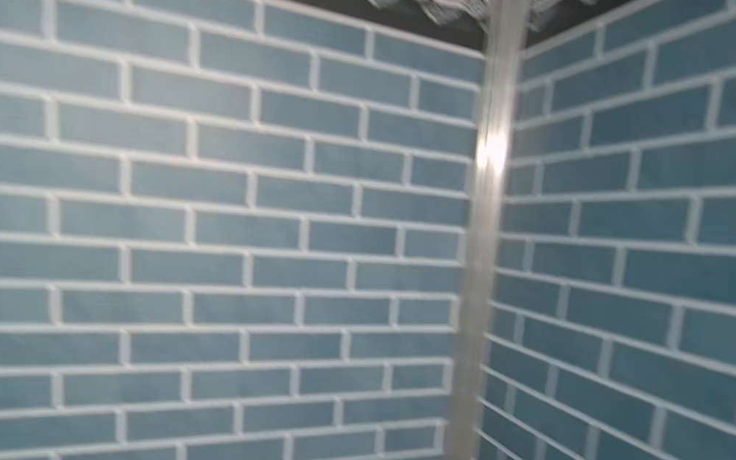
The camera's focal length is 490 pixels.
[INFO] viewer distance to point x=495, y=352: 65 cm
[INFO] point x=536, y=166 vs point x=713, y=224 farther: point x=536, y=166
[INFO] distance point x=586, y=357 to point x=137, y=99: 52 cm
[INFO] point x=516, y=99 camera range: 66 cm
